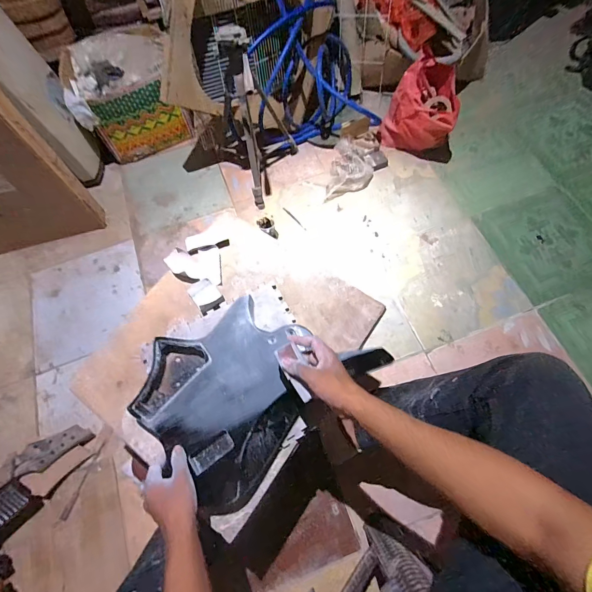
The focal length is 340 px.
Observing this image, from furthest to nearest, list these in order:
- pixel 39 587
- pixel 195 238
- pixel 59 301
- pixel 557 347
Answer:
pixel 59 301, pixel 557 347, pixel 39 587, pixel 195 238

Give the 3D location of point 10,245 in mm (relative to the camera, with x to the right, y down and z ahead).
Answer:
(-1023, -182, 1221)

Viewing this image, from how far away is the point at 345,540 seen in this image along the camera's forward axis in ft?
2.934

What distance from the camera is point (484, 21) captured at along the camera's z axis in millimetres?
1383

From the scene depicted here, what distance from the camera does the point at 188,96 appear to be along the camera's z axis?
1.097m

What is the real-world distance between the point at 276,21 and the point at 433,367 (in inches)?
48.24

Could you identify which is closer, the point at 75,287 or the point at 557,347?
the point at 557,347

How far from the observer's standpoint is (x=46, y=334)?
1.151 metres

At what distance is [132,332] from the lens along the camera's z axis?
0.709 metres

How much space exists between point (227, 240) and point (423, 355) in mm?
696

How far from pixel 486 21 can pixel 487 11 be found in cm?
2.9

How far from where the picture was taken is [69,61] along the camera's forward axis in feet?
4.092

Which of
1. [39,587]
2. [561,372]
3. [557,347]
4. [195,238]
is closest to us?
[561,372]

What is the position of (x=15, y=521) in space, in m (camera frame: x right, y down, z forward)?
(-0.739, 0.594, 0.899)

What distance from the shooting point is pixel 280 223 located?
4.173 feet

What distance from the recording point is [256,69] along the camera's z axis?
1192mm

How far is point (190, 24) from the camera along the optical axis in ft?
3.262

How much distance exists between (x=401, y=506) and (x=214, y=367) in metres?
0.671

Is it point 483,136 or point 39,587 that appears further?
point 483,136

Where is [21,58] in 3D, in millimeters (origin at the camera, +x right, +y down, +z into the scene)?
(-843, -729, 1045)

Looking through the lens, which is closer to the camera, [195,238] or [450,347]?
[195,238]

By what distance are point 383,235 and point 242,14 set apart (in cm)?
84.2

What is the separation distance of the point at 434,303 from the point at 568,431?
0.714 meters
